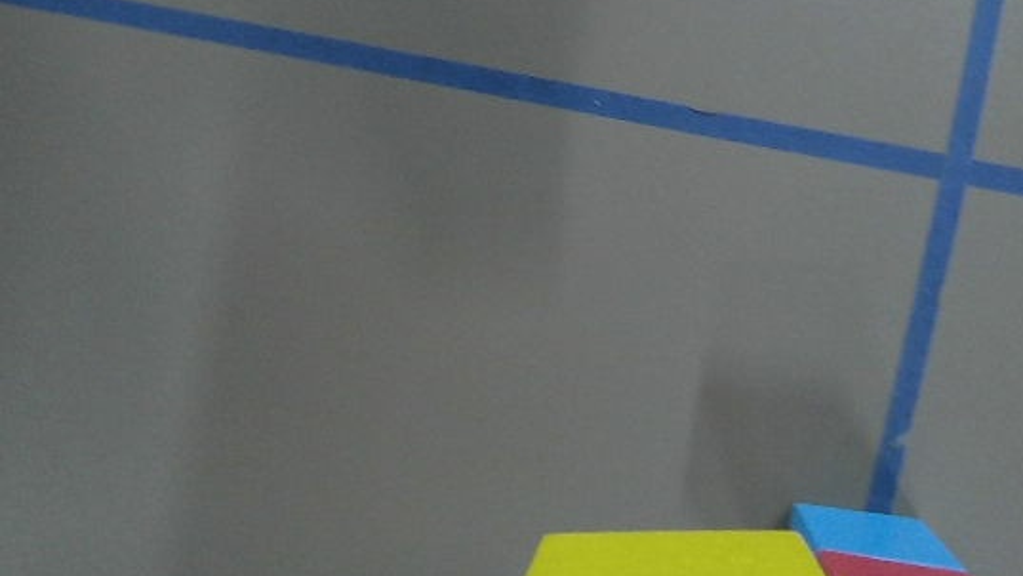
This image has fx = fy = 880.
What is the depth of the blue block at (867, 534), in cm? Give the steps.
True size ≈ 5.2 cm
Opposite edges: (792, 525), (945, 545)
Size in pixels = √((945 − 792)² + (545 − 525)²) = 154 px
Distance from the camera = focal length × true size ÷ size in pixels = 880 × 5.2 ÷ 154 = 29.7 cm
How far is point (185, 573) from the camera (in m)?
0.342
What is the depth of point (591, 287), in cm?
33.4
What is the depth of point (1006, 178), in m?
0.328
